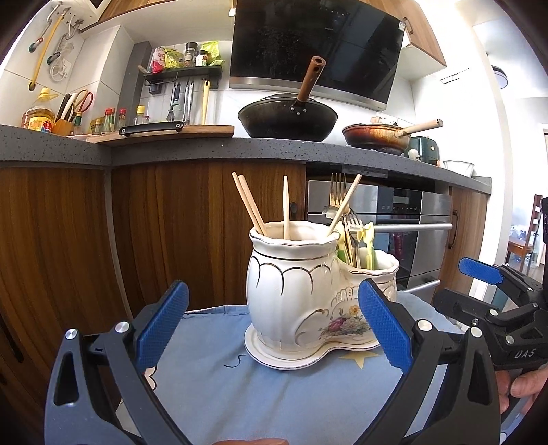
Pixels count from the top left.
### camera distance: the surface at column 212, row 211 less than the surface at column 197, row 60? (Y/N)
Y

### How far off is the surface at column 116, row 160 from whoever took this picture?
0.355 m

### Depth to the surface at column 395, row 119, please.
1.053 m

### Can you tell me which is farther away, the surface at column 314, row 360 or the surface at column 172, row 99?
The surface at column 172, row 99

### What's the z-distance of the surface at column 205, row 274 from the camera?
0.466 m

